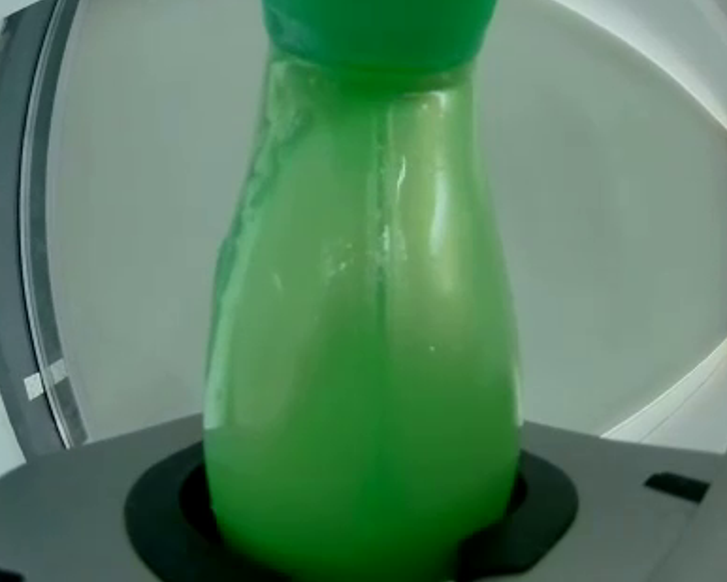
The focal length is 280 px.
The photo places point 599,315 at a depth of 0.360 m.
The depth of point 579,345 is 0.357 m.
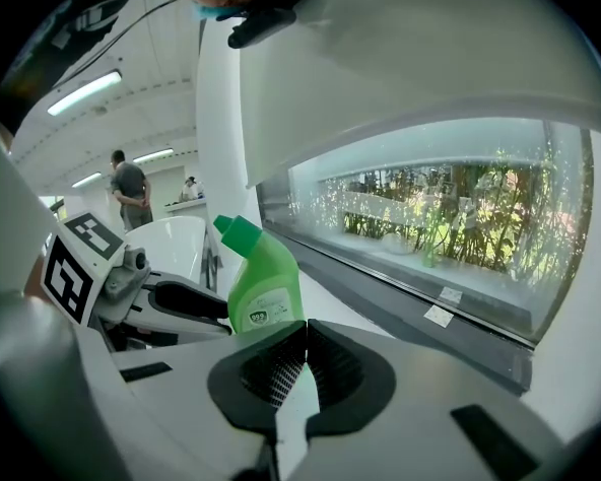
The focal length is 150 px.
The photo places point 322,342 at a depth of 0.079 m.
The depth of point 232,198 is 0.592 m.
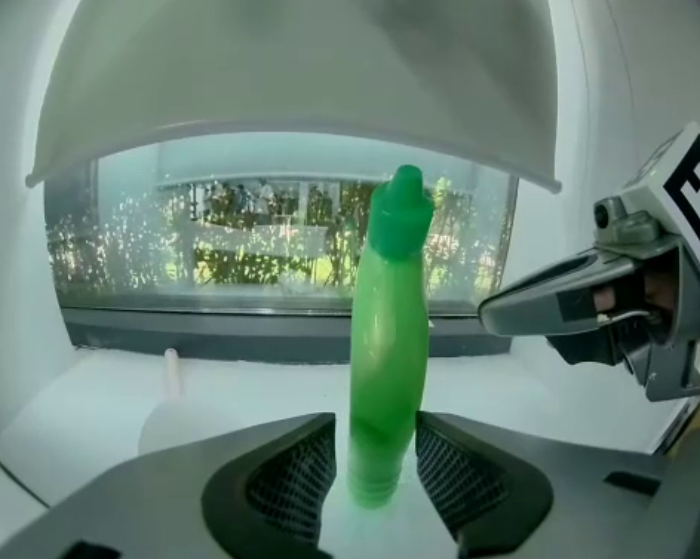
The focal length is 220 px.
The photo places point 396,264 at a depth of 0.091 m.
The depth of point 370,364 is 0.095 m.
